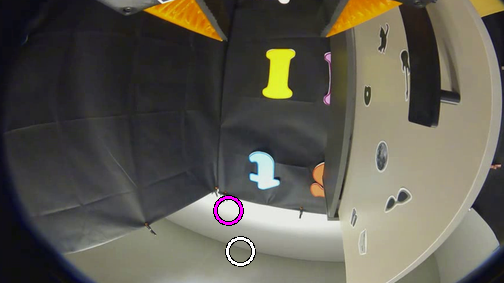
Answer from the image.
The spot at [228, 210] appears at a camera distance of 56.4 inches.
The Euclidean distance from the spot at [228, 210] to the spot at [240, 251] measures 23.7 inches.
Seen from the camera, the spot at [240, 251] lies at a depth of 60.3 inches.
